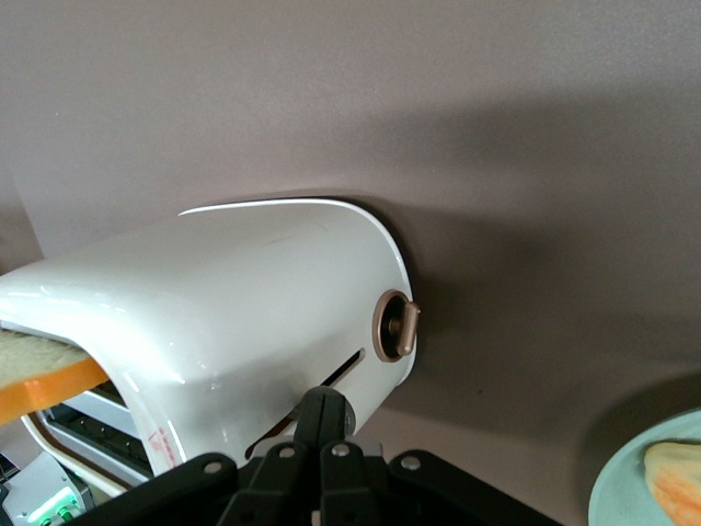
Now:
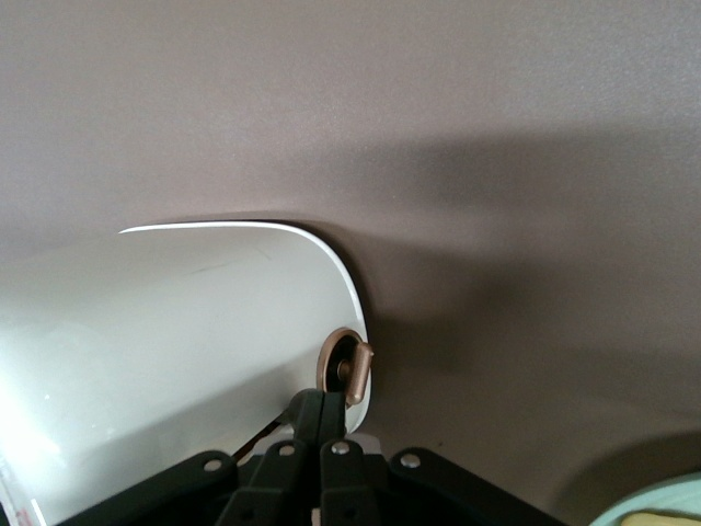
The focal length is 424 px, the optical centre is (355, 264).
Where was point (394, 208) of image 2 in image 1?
[434, 181]
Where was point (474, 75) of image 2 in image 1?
[507, 55]
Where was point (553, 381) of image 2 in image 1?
[583, 331]
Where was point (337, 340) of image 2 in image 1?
[388, 300]
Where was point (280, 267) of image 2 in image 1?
[337, 238]
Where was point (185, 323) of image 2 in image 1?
[267, 286]
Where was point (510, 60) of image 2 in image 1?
[541, 40]
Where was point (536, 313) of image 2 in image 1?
[566, 270]
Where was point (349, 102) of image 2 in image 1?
[390, 85]
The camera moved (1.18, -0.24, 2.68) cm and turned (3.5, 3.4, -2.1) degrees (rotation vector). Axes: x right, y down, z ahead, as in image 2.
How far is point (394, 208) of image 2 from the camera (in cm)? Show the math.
In image 1: (434, 181)
Lens distortion: small
Corrected for the turn = (434, 181) rotated by (-3.5, -3.4, 2.1) degrees = (410, 211)
Shift in x = 410 − 394 = 16 px
Pixels from centre = 410 − 355 = 55 px
Depth = (focal length × move right − pixels from centre × move ahead) / shift = (424 × 1.18 − 55 × 2.68) / 16 = (500.32 − 147.4) / 16 = 352.92 / 16 = 22.1 cm
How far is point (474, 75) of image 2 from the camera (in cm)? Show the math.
In image 1: (507, 55)
Lens distortion: small
Corrected for the turn = (507, 55) rotated by (-3.5, -3.4, 2.1) degrees = (482, 95)
Shift in y = 95 − 75 = 20 px
Pixels from centre = 95 − 264 = -169 px
Depth = (focal length × move down − pixels from centre × move ahead) / shift = (424 × (-0.24) − (-169) × 2.68) / 20 = (-101.76 − (-452.92)) / 20 = 351.16 / 20 = 17.6 cm
